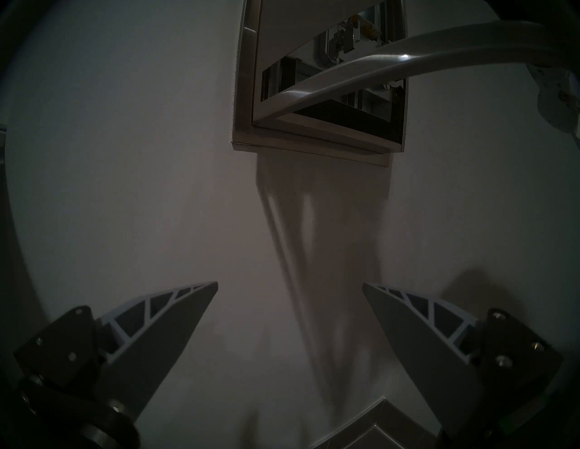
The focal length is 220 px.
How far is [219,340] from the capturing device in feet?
1.094

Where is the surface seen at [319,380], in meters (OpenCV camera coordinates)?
(0.073, 0.376, 0.499)

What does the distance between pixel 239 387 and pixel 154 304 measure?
0.401 m

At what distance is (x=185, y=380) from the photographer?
1.030ft

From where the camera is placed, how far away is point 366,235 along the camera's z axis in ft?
1.561

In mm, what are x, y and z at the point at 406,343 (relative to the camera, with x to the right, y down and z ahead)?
(45, 45, 78)

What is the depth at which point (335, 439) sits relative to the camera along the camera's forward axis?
0.628 metres

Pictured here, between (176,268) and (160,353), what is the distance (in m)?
0.233

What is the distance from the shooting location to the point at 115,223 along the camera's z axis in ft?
0.758

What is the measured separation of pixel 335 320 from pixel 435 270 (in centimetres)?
35.7

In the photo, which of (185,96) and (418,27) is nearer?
(185,96)

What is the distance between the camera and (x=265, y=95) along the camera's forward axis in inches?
9.66

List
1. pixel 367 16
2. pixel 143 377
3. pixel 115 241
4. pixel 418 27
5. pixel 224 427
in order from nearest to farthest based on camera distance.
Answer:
pixel 143 377, pixel 115 241, pixel 367 16, pixel 224 427, pixel 418 27

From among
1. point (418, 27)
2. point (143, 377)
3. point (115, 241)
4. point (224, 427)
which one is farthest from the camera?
point (418, 27)

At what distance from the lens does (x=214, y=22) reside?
236mm

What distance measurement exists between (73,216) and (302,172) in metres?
0.311

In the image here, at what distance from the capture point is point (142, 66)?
209 millimetres

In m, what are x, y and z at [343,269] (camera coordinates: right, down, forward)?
(0.114, 0.094, 0.458)

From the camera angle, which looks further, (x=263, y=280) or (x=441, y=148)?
(x=441, y=148)

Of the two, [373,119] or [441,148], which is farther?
[441,148]

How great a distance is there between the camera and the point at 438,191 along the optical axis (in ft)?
1.939

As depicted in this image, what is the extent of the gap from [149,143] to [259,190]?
15.2cm

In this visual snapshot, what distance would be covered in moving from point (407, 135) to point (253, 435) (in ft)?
2.553
